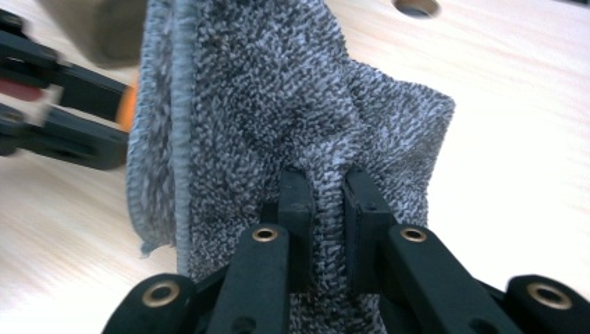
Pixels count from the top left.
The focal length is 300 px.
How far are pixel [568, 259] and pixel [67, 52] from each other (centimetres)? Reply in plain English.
The 3D distance between pixel [568, 259] and pixel [67, 52] comes to 41.9 centimetres.

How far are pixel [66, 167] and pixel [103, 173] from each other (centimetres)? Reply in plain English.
The 3D distance between pixel [66, 167] and pixel [103, 173] comes to 2.8 centimetres.

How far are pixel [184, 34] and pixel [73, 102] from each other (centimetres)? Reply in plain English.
The 3D distance between pixel [184, 34] and pixel [73, 102] comes to 12.2 centimetres.

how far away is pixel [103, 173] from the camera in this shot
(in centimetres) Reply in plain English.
From the viewpoint of this photo, pixel [103, 173] is 20.9 centimetres away.

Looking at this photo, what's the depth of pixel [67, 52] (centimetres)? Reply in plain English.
The range from the camera to pixel [67, 52] is 27.6 centimetres.

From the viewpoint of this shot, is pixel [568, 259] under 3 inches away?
Nope.

